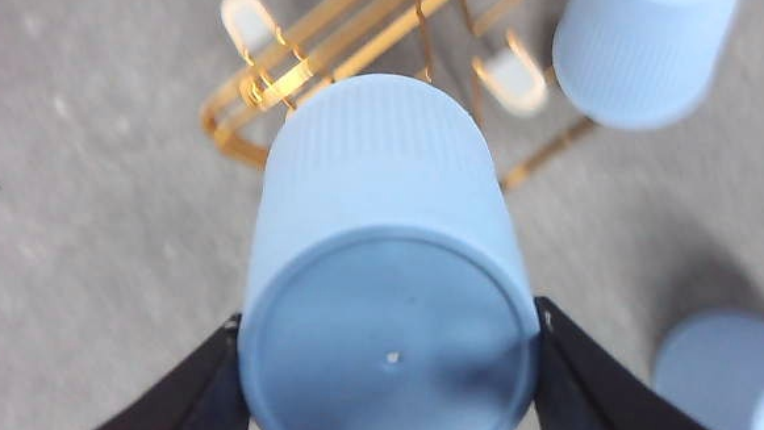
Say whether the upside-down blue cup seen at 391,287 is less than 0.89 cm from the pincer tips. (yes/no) no
